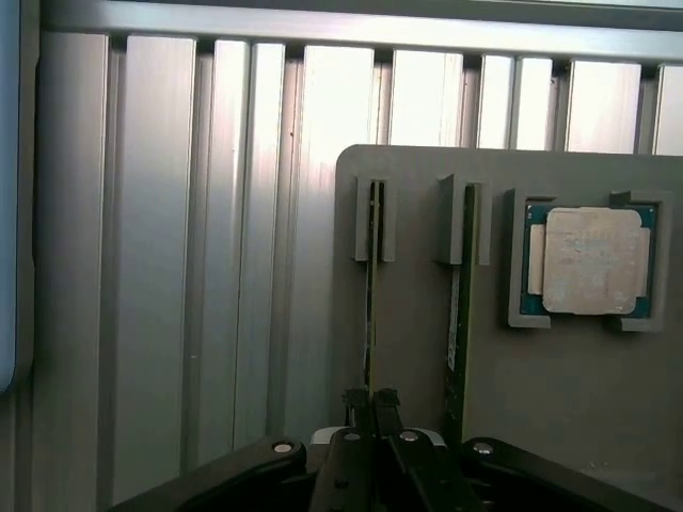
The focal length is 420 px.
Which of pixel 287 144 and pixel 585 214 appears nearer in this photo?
pixel 585 214

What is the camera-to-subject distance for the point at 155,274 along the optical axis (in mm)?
190

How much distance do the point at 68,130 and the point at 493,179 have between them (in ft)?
0.624

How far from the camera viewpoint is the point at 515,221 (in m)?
0.171

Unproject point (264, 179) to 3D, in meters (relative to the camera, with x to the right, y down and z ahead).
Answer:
(-0.034, -0.037, 0.189)

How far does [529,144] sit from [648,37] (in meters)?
0.071

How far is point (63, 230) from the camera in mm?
189

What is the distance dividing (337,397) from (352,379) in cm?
1.1

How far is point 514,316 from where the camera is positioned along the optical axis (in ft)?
0.571

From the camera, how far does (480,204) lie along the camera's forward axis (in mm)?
160

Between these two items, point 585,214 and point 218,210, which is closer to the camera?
point 585,214

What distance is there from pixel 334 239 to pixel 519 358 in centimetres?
9.7

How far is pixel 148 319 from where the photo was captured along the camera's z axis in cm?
19.1

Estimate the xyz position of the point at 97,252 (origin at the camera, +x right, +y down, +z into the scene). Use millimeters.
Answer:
(-110, -4, 190)

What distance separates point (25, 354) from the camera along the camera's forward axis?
170 mm

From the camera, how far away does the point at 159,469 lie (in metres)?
0.193

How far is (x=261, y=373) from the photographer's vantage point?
0.191m

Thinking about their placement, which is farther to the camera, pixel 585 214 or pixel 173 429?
pixel 173 429

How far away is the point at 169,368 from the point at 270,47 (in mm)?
152

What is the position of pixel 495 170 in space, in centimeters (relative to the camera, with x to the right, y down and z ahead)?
(6.7, -3.9, 18.1)

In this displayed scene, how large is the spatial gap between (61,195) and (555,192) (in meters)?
0.219
